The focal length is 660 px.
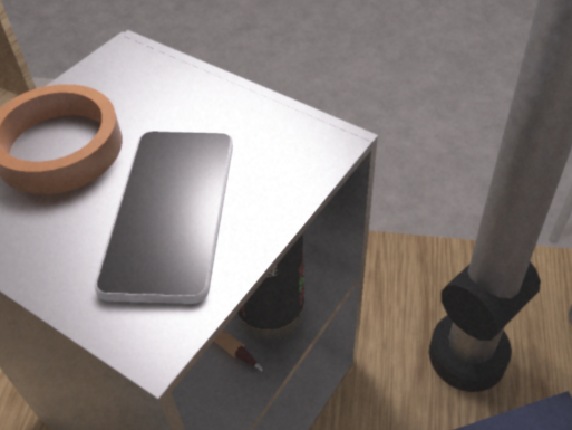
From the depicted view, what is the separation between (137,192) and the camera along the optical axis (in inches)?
18.75

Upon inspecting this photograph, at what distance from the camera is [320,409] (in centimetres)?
75.4

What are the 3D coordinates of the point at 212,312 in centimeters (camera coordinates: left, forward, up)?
(4.6, 42.0, -6.1)

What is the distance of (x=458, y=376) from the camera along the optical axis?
0.747 meters

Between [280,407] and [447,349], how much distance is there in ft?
0.666

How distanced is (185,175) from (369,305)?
430mm

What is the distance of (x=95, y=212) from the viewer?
477mm

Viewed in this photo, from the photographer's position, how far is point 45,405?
66.8 centimetres

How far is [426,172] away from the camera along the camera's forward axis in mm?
2002

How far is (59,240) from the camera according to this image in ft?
1.514

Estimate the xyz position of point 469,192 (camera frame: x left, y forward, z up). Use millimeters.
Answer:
(-543, 1944, 66)

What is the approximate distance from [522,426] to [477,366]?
0.106m

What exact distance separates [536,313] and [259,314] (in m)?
0.418

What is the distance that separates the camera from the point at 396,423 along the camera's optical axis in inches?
29.46
